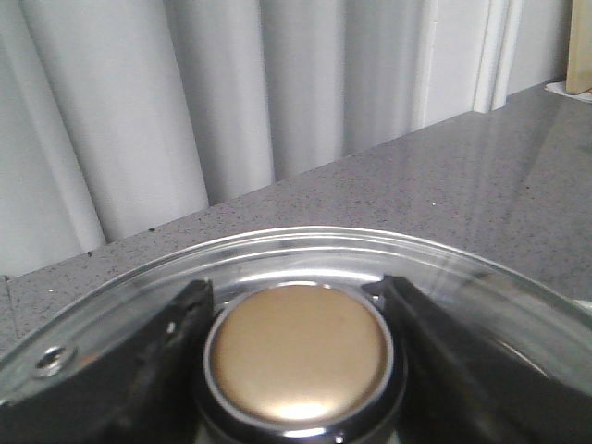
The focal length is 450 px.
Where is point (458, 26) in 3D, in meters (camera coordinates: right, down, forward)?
(0.231, -0.253, 0.656)

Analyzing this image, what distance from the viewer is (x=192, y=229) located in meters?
0.471

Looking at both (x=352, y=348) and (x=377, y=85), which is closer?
(x=352, y=348)

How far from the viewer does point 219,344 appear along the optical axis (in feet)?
0.299

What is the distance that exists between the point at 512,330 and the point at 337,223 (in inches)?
11.14

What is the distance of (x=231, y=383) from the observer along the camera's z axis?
3.31 inches

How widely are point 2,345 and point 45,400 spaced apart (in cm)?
35.2

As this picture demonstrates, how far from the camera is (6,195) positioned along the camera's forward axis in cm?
39.9

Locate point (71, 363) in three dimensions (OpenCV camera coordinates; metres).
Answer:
(-0.088, 0.063, 0.180)

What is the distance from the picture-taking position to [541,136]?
2.104 ft

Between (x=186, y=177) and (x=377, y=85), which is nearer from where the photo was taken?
(x=186, y=177)

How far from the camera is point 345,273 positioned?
0.742 feet

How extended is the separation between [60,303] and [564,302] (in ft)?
1.215

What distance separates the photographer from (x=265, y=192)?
20.95 inches

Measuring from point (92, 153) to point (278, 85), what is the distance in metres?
0.221

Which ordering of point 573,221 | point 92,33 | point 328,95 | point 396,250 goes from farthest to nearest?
point 328,95 → point 573,221 → point 92,33 → point 396,250

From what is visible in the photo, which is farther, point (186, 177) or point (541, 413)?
point (186, 177)

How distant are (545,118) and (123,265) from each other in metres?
0.628

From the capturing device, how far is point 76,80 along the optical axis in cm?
40.6

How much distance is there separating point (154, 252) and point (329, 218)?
18.0cm

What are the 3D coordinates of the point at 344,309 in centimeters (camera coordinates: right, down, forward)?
(1.0, 2.3, 9.8)

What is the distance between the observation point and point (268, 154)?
1.813 ft

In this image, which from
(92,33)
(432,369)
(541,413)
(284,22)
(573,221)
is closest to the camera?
(541,413)
